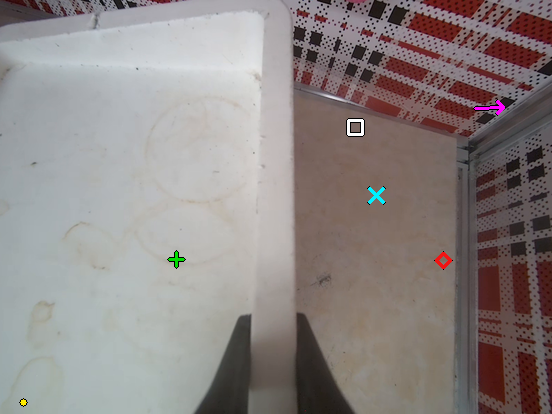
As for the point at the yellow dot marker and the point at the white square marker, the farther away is the point at the white square marker.
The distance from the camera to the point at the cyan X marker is 16.5 in.
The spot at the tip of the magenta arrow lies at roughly 16.5 in from the camera.
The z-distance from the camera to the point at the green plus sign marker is 4.4 in.
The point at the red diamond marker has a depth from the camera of 15.6 in.
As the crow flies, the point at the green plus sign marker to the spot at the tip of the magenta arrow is 22.4 in.
